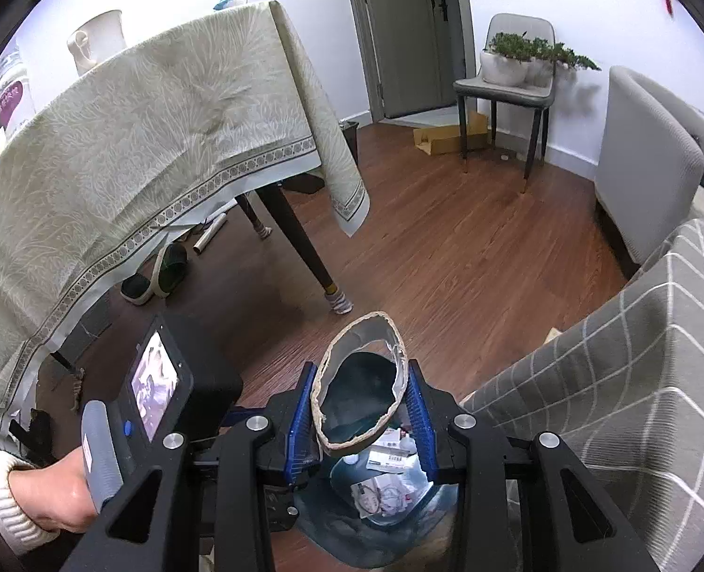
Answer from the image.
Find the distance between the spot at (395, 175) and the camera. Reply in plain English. 1276 mm from the camera.
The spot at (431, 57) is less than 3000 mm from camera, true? Yes
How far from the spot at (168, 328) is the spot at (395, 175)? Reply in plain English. The distance is about 1303 mm.
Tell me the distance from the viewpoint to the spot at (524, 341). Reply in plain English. Somewhere near 606 mm.
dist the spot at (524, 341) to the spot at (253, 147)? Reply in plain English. That's roughly 694 mm.
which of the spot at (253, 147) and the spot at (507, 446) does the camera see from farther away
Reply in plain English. That's the spot at (253, 147).
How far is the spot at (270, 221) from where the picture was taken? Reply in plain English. Close to 1193 mm.
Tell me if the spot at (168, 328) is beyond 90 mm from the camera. Yes
